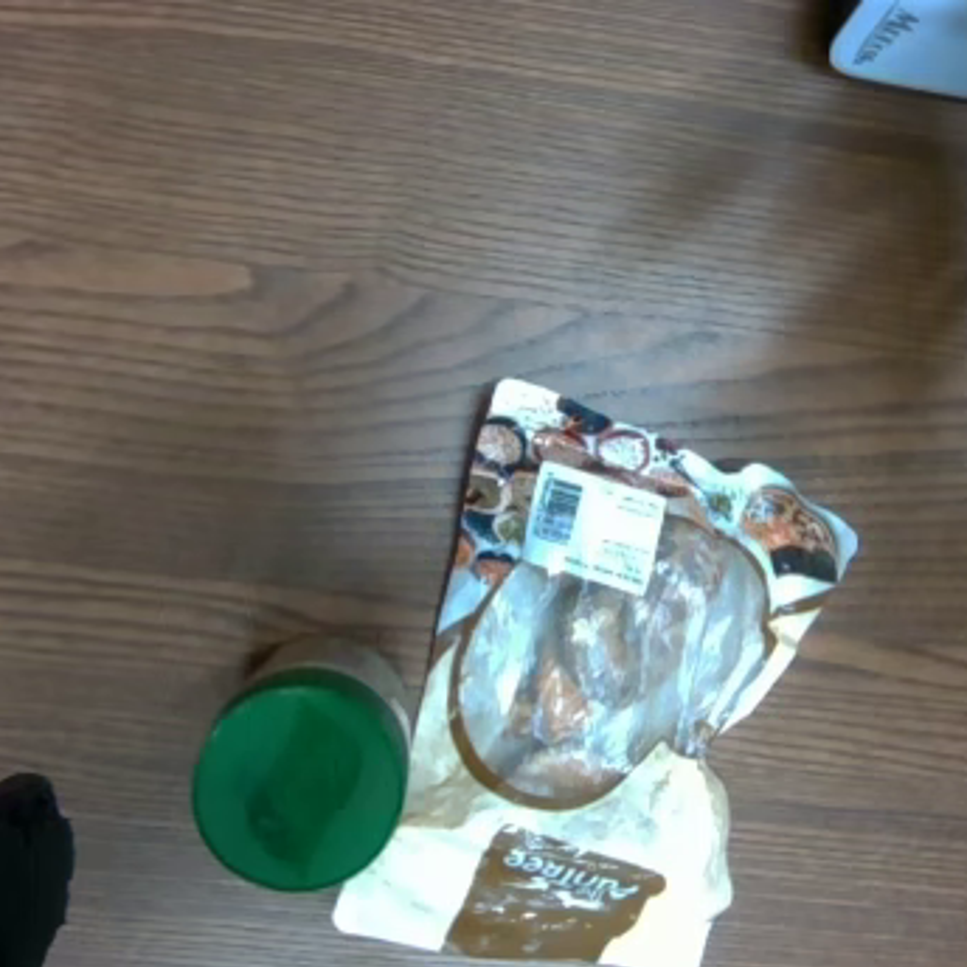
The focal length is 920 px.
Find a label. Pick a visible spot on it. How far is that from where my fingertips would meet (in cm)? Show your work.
Where the fingertips would meet: at (510, 830), depth: about 9.5 cm
Label: at (600, 518), depth: about 34.0 cm
Ahead = object depth - fingertip depth = 34.0 - 9.5 = 24.5 cm
Right of the fingertips: about 3.1 cm
Down from the fingertips: about -3.0 cm
Straight-line distance = sqrt(ahead^2 + right^2 + down^2) = sqrt(24.5^2 + 3.1^2 + (-3.0)^2) = 24.9 cm
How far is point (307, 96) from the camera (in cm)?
35.3
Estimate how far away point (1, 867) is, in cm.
8.8
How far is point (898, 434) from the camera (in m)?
0.383
